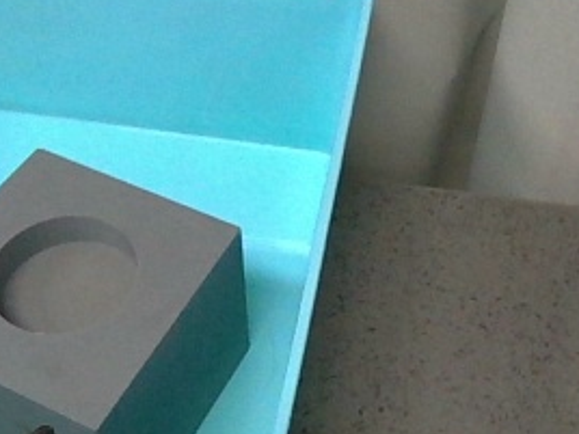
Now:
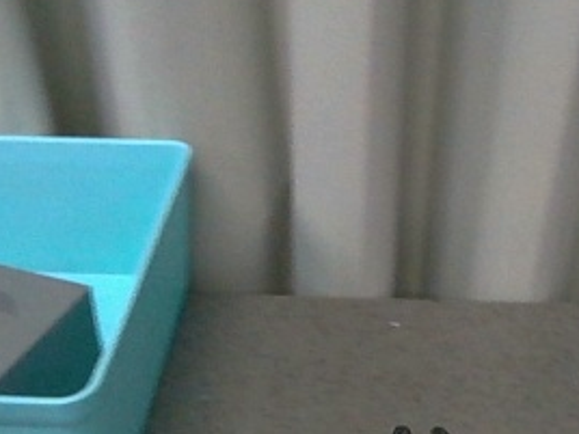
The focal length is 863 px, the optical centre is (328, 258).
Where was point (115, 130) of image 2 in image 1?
out of view
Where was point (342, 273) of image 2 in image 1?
[549, 169]
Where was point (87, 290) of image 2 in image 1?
[236, 234]
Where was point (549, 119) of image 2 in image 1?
out of view
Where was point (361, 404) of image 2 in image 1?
[577, 383]
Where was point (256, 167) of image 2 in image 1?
[451, 15]
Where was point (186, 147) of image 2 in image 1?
out of view
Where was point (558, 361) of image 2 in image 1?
out of view
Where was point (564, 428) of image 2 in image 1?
out of view
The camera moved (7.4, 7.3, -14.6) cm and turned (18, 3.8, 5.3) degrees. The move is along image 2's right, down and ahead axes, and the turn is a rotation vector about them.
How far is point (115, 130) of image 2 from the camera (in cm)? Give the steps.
In image 1: out of view, so can't triangulate
Depth by eye ≈ 55.0 cm
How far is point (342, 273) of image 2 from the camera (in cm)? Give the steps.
In image 1: (549, 169)
Lens distortion: small
With the camera's turn undone = (549, 169) rotated by (-18, -3.8, -5.3) degrees = (495, 425)
Shift in x = 495 - 342 = 153 px
Pixels from centre = 495 - 328 = 167 px
Depth = (focal length * move right - pixels from centre * move ahead) / shift = (863 * 7.4 - 167 * (-14.6)) / 153 = (6386.2 - (-2438.2)) / 153 = 8824.4 / 153 = 57.7 cm
